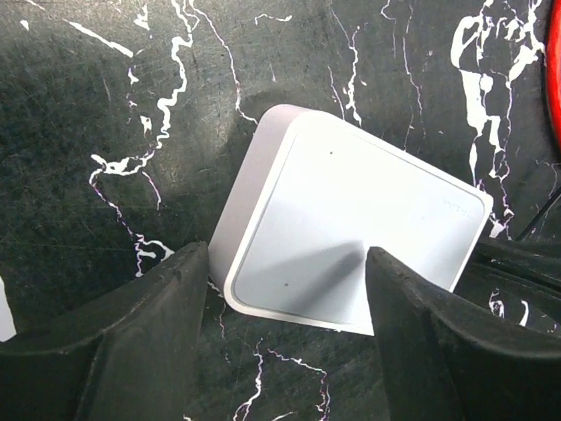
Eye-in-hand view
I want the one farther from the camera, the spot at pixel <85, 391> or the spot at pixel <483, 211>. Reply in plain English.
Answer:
Depth comparison of the spot at pixel <85, 391> and the spot at pixel <483, 211>: the farther is the spot at pixel <483, 211>.
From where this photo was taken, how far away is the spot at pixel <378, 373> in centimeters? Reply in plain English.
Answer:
The spot at pixel <378, 373> sits 21 centimeters from the camera.
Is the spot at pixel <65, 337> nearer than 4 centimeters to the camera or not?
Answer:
No
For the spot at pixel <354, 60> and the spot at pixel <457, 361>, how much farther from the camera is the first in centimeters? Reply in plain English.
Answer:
Relative to the camera, the spot at pixel <354, 60> is deeper than the spot at pixel <457, 361> by 9 centimeters.
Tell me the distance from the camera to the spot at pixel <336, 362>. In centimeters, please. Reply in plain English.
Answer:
From where the picture was taken, the spot at pixel <336, 362> is about 20 centimeters away.
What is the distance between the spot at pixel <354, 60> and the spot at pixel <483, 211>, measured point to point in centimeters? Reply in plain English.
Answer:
The actual distance between the spot at pixel <354, 60> and the spot at pixel <483, 211> is close to 8 centimeters.
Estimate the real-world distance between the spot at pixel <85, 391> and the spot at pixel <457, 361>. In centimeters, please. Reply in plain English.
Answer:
The segment joining the spot at pixel <85, 391> and the spot at pixel <457, 361> has a length of 6 centimeters.
